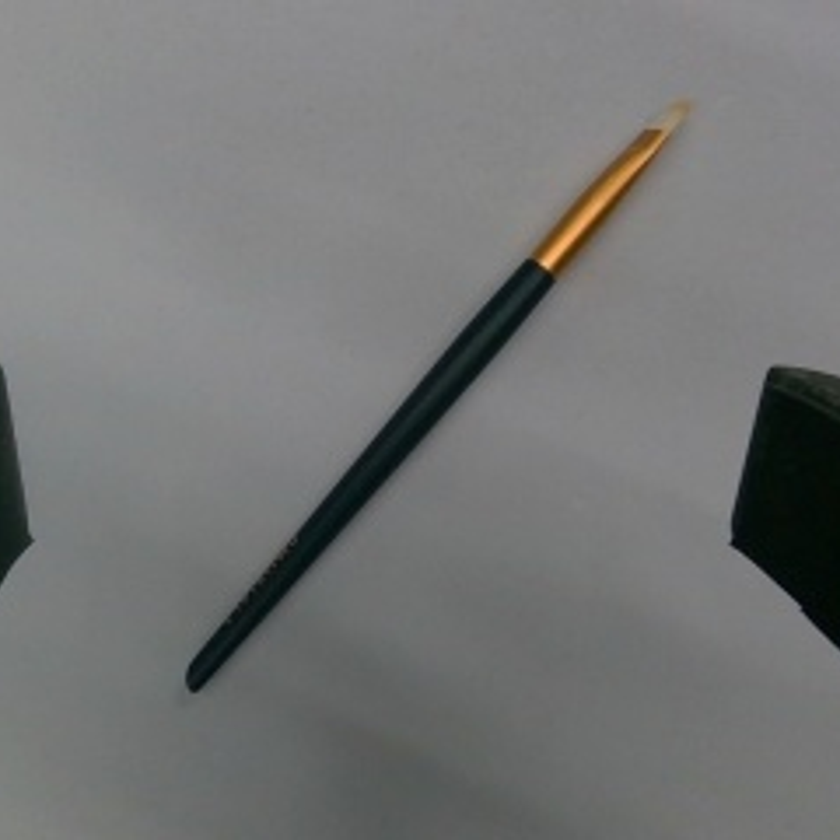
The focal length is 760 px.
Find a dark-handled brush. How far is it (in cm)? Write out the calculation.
Pixel: (421, 400)
Edge pixels: (186, 688), (679, 105)
Size in the image = √((679 − 186)² + (688 − 105)²) = 764 px
Physical size ≈ 15.1 cm
Distance = focal length × physical size ÷ size in the image = 760 × 15.1 ÷ 764 = 15.0 cm
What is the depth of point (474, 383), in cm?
15.1
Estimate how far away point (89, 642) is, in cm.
15.8
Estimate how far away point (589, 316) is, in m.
0.149
